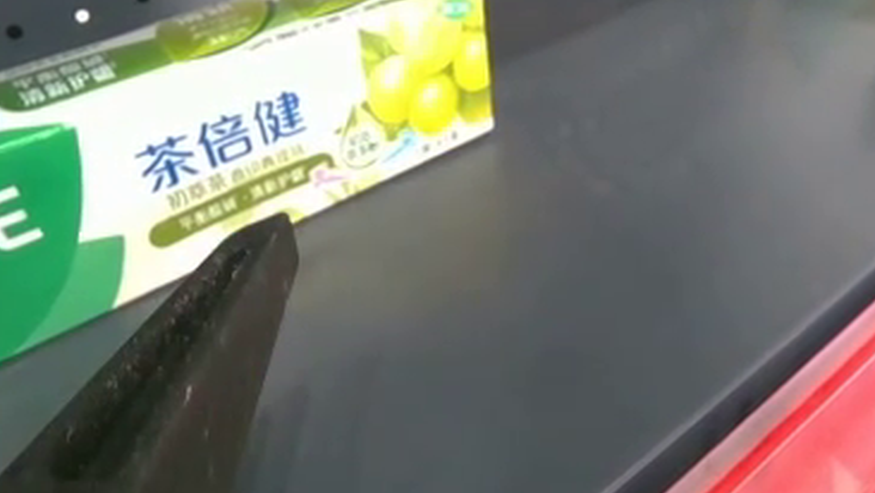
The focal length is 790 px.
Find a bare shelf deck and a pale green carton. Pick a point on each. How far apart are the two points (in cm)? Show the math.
Bare shelf deck: pixel (610, 302), depth ≈ 20.4 cm
Pale green carton: pixel (132, 161), depth ≈ 19.4 cm
Difference across the image ≈ 12.4 cm
Depth difference = 20.4 - 19.4 = 1.0 cm
Straight-line distance = √(difference across the image² + depth difference²) = √(12.4² + 1.0²) = 12.4 cm
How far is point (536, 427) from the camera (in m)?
0.176
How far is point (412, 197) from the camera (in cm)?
24.0
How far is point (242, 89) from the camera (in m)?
0.203
